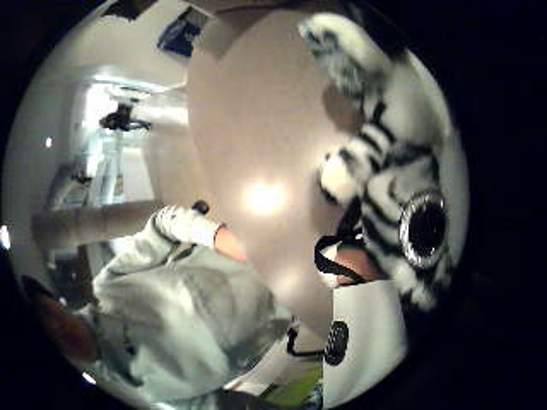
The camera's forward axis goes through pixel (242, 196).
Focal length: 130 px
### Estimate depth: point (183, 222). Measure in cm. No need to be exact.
Roughly 31 centimetres.

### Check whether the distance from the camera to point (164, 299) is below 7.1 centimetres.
No.

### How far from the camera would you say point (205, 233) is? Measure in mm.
Roughly 283 millimetres.

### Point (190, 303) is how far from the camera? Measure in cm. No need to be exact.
Roughly 18 centimetres.

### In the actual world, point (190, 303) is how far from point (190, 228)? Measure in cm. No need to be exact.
Roughly 17 centimetres.

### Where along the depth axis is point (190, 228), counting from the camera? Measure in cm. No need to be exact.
Roughly 30 centimetres.

